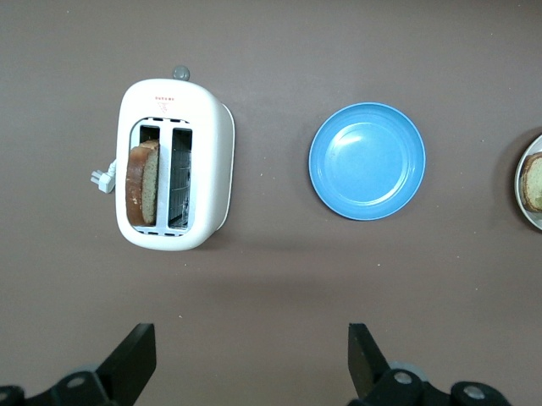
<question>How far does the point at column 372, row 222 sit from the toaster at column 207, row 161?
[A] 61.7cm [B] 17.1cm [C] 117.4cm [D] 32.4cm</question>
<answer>[D]</answer>
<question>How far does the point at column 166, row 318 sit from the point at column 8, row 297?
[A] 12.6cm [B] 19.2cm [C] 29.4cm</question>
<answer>[C]</answer>
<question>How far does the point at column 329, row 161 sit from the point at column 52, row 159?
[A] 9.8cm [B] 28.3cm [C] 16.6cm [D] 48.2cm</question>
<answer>[D]</answer>
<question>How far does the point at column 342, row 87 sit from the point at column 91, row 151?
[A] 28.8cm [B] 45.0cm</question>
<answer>[B]</answer>
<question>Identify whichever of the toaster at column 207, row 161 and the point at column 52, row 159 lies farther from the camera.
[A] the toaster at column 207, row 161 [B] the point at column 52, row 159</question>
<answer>[B]</answer>
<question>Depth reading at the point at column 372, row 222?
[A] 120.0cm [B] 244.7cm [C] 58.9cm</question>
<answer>[C]</answer>
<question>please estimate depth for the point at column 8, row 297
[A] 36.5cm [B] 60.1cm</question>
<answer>[B]</answer>
